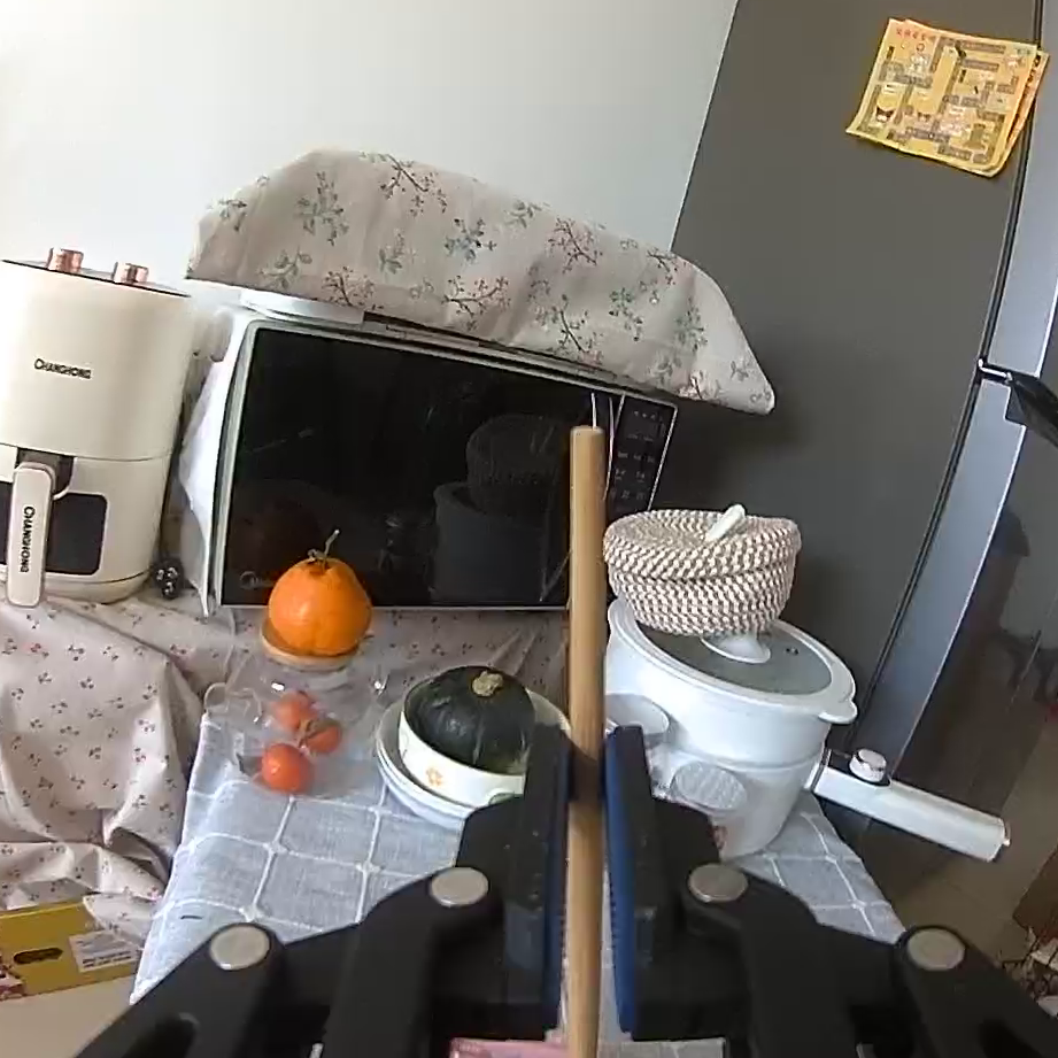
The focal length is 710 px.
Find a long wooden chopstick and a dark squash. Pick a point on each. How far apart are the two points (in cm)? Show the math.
Long wooden chopstick: pixel (587, 617), depth ≈ 12.9 cm
Dark squash: pixel (472, 716), depth ≈ 55.5 cm
Offset in the image plane ≈ 14.1 cm
Depth offset = 55.5 - 12.9 = 42.6 cm
Straight-line distance = √(offset in the image plane² + depth offset²) = √(14.1² + 42.6²) = 44.9 cm
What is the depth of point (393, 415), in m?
0.57
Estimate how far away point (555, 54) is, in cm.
78.7
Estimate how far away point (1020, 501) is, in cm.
65.4
